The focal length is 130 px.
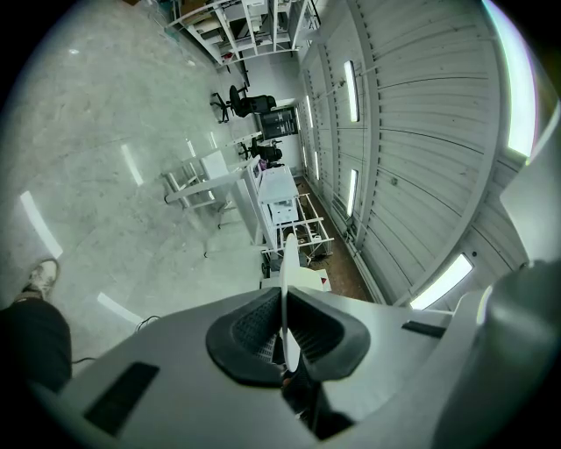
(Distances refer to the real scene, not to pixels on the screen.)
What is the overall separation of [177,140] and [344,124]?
380.1cm

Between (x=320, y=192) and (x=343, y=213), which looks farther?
(x=320, y=192)

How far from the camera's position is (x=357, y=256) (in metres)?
3.211

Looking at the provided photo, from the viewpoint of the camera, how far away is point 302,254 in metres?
3.326

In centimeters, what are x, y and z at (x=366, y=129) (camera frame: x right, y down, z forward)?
(177.4, -195.0, 213.5)

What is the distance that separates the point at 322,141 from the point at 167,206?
16.862 ft

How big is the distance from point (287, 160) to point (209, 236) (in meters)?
4.659

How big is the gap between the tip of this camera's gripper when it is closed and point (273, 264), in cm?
331.7

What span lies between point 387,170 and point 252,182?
2.519m

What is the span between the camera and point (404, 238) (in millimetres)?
1867

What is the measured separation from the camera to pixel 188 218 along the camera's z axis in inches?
45.50

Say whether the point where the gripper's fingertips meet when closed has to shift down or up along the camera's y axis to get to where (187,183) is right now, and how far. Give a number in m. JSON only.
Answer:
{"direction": "up", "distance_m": 0.432}

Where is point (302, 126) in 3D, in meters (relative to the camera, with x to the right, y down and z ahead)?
(0.796, -3.586, 4.271)

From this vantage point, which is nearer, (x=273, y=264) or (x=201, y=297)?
(x=201, y=297)

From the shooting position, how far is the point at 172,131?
3.132 feet

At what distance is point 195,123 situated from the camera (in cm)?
133.6

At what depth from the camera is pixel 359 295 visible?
2743 mm

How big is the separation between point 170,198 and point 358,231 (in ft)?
12.705

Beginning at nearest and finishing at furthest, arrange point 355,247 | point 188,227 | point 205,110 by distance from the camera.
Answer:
1. point 188,227
2. point 205,110
3. point 355,247

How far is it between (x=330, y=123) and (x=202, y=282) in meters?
4.730

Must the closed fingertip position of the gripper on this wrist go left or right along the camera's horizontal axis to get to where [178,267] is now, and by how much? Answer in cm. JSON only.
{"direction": "left", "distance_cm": 86.1}

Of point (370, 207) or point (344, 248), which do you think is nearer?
point (370, 207)

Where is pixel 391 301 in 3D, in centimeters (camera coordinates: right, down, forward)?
(255.1, 182.0, 228.6)

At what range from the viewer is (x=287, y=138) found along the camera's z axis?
4544 mm

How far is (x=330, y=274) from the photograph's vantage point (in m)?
3.381

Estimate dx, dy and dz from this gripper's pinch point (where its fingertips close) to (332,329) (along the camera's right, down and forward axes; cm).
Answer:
(2.2, 0.8, -4.8)

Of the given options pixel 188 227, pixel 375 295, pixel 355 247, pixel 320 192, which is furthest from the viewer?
pixel 320 192
